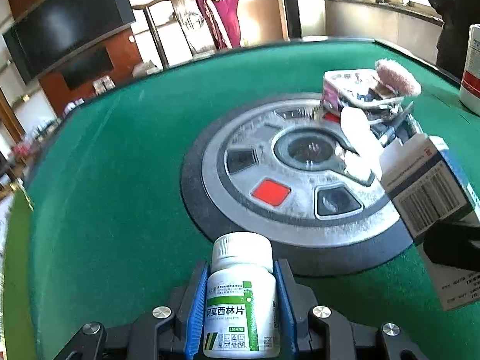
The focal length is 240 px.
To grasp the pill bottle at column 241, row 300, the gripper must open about 2.9 cm.
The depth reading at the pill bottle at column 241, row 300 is 8.5 cm.
